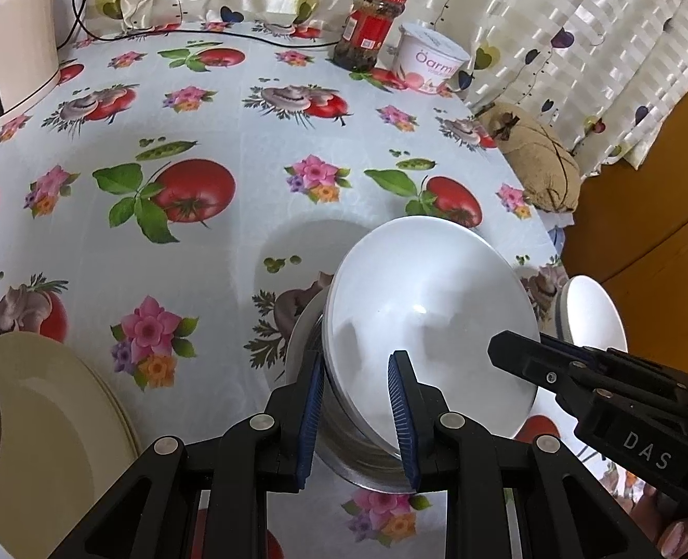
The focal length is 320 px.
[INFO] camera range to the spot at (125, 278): 0.175 m
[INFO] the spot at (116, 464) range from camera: 0.110 m
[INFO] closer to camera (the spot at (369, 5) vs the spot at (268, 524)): the spot at (268, 524)
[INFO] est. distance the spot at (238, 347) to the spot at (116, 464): 0.102 m
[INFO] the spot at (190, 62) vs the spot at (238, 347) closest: the spot at (238, 347)
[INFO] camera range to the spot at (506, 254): 0.295 m
